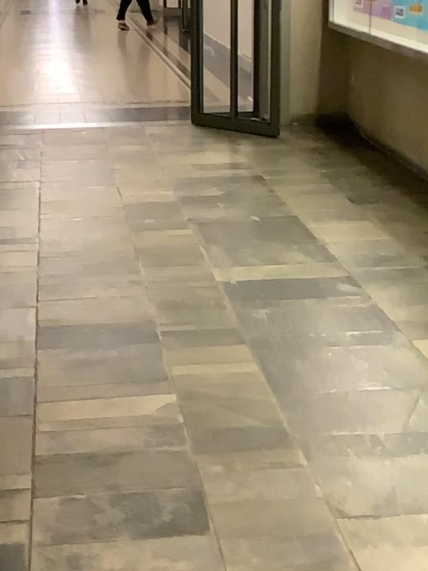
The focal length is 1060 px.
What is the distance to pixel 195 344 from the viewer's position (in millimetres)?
3861

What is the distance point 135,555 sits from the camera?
262 centimetres

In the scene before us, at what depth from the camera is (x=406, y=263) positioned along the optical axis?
15.5 ft

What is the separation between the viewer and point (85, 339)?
3.90 metres

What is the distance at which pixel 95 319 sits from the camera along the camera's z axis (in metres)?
4.08

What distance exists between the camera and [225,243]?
4986 mm

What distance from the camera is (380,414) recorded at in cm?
333

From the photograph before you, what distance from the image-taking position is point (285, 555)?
2627 millimetres
